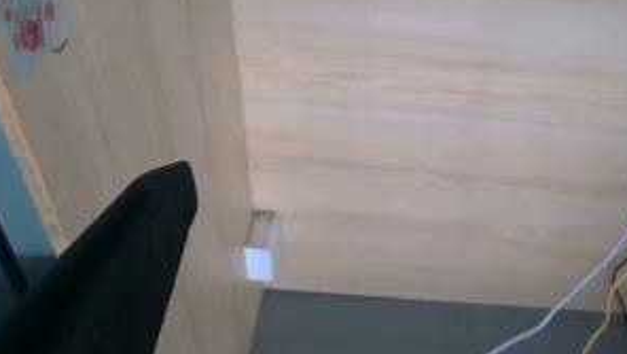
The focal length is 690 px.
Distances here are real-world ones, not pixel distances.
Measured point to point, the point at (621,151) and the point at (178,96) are 643 millimetres apart.
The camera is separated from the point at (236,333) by 1089 millimetres.
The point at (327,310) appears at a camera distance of 1240 millimetres.
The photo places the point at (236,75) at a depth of 963 millimetres.
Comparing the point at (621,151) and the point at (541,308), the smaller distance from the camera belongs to the point at (621,151).
